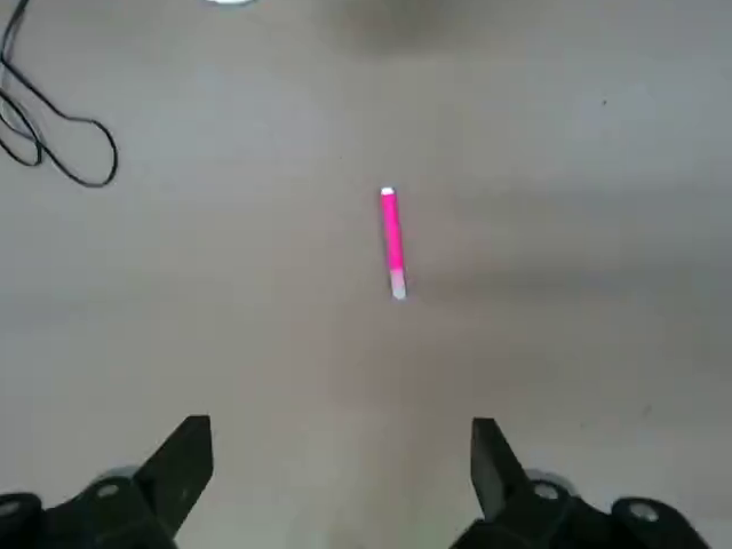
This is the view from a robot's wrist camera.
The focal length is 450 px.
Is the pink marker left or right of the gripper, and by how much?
Lining my fingers up with the pink marker takes a sideways move of 3.1 centimeters right.

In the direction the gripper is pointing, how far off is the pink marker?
The pink marker lies ahead of the gripper tips, along the gripper axis, by 37.7 centimeters.

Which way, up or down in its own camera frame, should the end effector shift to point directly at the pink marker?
To face the pink marker head-on, the arm should shift in its camera frame up.

